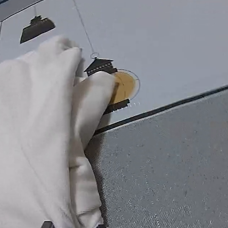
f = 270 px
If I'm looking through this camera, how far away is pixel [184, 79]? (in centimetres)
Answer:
24.6 centimetres
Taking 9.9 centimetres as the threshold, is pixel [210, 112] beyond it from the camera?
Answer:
Yes
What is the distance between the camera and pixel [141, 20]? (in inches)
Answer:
12.6 inches
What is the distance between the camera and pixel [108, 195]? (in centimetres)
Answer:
19.6 centimetres
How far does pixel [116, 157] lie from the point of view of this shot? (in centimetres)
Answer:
21.5 centimetres
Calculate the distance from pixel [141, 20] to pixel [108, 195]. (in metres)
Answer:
0.221 metres
